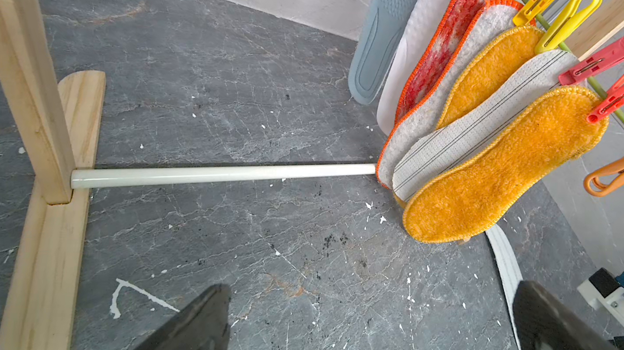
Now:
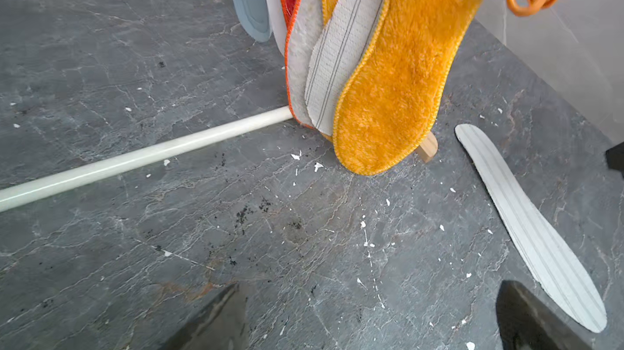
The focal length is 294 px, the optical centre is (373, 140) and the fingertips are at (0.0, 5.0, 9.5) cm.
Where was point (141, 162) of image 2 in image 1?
[270, 176]
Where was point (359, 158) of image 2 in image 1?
[421, 226]
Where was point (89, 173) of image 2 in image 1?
[238, 174]
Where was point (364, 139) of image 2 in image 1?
[433, 215]
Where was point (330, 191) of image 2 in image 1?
[389, 243]
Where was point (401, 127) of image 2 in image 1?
[467, 218]
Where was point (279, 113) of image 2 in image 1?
[366, 168]
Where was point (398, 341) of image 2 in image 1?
out of view
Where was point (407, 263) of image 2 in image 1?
[436, 325]
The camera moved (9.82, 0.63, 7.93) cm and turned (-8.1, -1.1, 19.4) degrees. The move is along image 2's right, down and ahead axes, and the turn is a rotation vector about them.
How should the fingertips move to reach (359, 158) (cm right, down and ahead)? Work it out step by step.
Same point in image 1: (421, 226)
Lens distortion: small
With the camera's turn undone = (421, 226) rotated by (8.1, 1.1, -19.4) degrees = (444, 162)
Parallax in x = 444 - 359 = 85 px
Pixels from centre = 444 - 373 = 71 px
Depth = (focal length · move right - pixels from centre · move ahead) / parallax = (294 · 9.82 - 71 · 7.93) / 85 = (2887.08 - 563.03) / 85 = 2324.05 / 85 = 27.3 cm
Right of the camera = (x - centre x) · depth / focal length = (359 - 373) · 27.3 / 294 = -1.3 cm
Down from the camera = (y - centre y) · depth / focal length = (158 - 140) · 27.3 / 294 = 1.7 cm
Offset = (right, down, depth) - fingertips = (-1.3, 1.7, 27.3) - (0.0, 5.0, 9.5) = (-1.3, -3.3, 17.8) cm
Between the fingers? no
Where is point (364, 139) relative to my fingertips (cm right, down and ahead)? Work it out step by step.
Same point in image 1: (433, 215)
Lens distortion: small
With the camera's turn undone = (433, 215) rotated by (8.1, 1.1, -19.4) degrees = (452, 149)
Parallax in x = 452 - 364 = 88 px
Pixels from centre = 452 - 373 = 79 px
Depth = (focal length · move right - pixels from centre · move ahead) / parallax = (294 · 9.82 - 79 · 7.93) / 88 = (2887.08 - 626.47) / 88 = 2260.61 / 88 = 25.7 cm
Right of the camera = (x - centre x) · depth / focal length = (364 - 373) · 25.7 / 294 = -0.8 cm
Down from the camera = (y - centre y) · depth / focal length = (139 - 140) · 25.7 / 294 = -0.1 cm
Offset = (right, down, depth) - fingertips = (-0.8, -0.1, 25.7) - (0.0, 5.0, 9.5) = (-0.8, -5.1, 16.2) cm
Between the fingers? no
